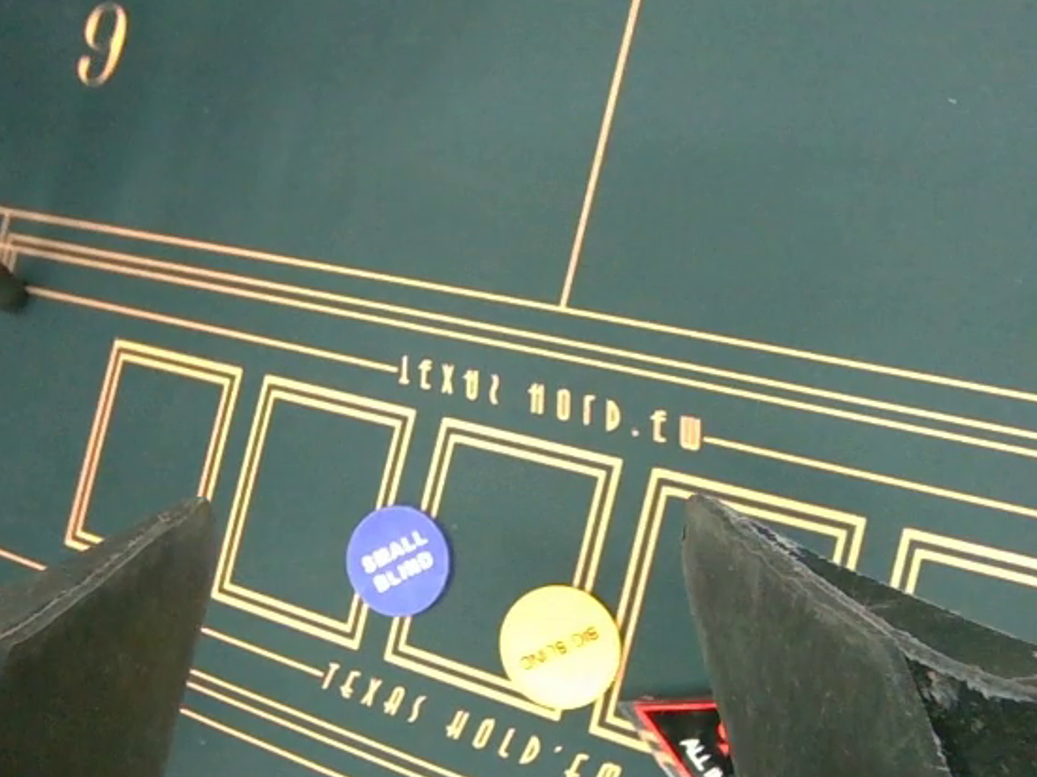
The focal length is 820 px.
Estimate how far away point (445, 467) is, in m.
0.35
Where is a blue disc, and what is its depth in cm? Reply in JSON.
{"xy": [399, 559], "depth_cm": 35.4}
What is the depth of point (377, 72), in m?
0.38
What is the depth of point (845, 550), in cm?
30.0
